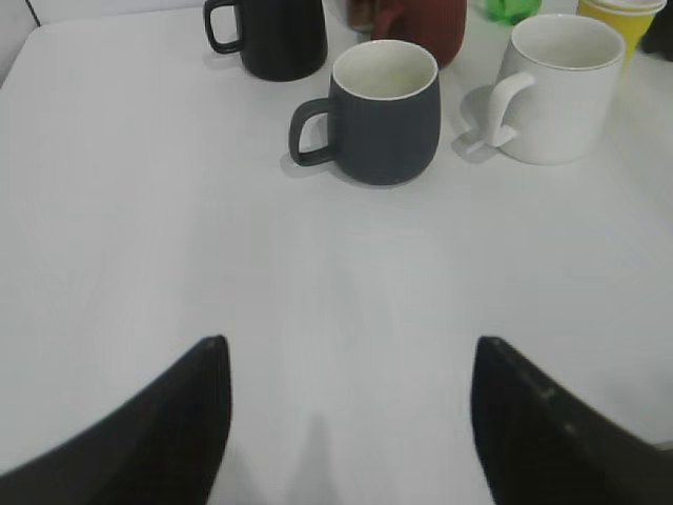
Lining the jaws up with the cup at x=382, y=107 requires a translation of 2.7 centimeters right and 3.0 centimeters up.
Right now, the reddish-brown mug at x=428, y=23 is 42.7 centimeters from the gripper tips.
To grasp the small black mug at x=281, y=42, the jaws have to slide left.
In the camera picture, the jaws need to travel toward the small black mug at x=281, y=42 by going up.
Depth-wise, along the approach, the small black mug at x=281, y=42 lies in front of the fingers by 42.1 centimeters.
